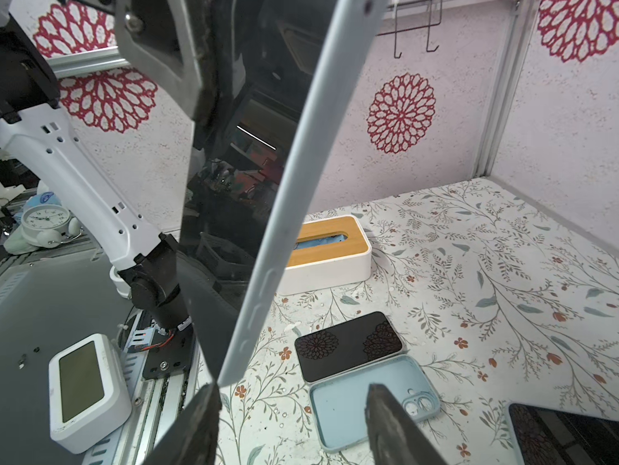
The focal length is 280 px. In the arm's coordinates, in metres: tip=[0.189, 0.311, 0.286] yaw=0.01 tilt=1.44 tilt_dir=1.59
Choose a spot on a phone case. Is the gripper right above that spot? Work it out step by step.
Phone case: at (337, 396)
Where the gripper would land: below the picture
Error right in the picture: about 0.021 m
Error up in the picture: about 0.146 m
Picture right, in the arm's axes = (cos(yaw), sin(yaw)) = (cos(0.01), sin(0.01)) = (1.000, 0.010)
Picture up, in the arm's axes = (-sin(yaw), cos(yaw)) = (-0.010, 1.000)
Move = error right * picture right + error up * picture up = 0.021 * (1.000, 0.010) + 0.146 * (-0.010, 1.000) = (0.020, 0.146) m
Target = tip + move = (0.189, 0.311) + (0.020, 0.146) = (0.209, 0.457) m
Distance to move = sqrt(0.020^2 + 0.146^2) = 0.147 m
Lined up (within 0.02 m)? 0.147 >= 0.02, so no
